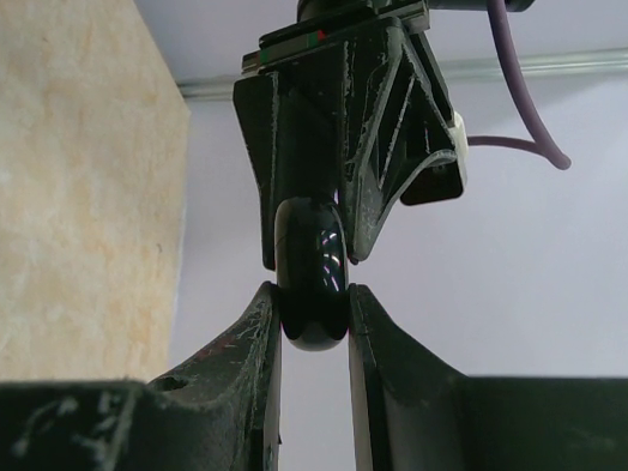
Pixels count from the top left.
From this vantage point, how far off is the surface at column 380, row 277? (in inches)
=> 29.0
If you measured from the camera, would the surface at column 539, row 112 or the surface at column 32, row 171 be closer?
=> surface at column 32, row 171
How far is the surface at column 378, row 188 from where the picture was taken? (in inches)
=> 6.8
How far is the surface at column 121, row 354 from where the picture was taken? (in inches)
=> 22.6
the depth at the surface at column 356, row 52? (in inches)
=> 6.5
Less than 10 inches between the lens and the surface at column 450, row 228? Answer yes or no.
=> No.
